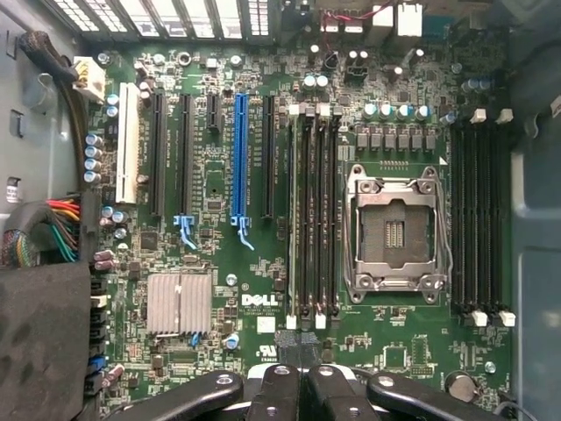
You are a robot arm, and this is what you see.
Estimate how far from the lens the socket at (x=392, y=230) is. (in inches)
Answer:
approximately 10.2 inches
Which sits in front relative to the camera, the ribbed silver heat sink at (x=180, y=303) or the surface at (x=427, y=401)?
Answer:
the surface at (x=427, y=401)
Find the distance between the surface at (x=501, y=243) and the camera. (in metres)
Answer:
approximately 0.259 metres
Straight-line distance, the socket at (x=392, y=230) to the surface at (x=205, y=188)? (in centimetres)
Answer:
approximately 14.4 centimetres
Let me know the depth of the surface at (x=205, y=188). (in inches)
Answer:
approximately 10.2 inches
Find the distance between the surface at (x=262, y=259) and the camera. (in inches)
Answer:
approximately 10.2 inches
